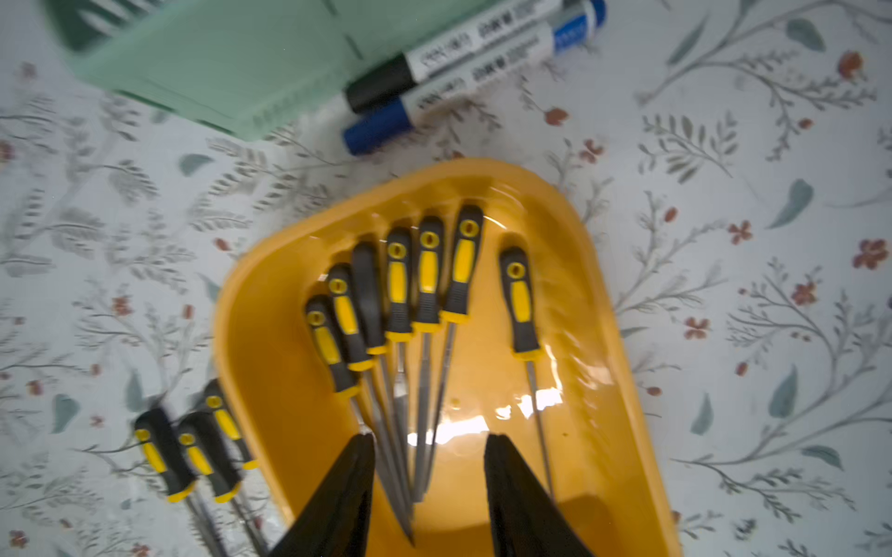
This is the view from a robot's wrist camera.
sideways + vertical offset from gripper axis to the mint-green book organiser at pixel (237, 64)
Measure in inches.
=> The alignment correction needed for the mint-green book organiser at pixel (237, 64) in gripper coordinates is 3.2 inches to the left and 4.0 inches up.
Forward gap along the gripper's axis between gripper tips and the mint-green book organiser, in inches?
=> Along the tool axis, the mint-green book organiser sits beyond the tool tip by 3.4 inches.
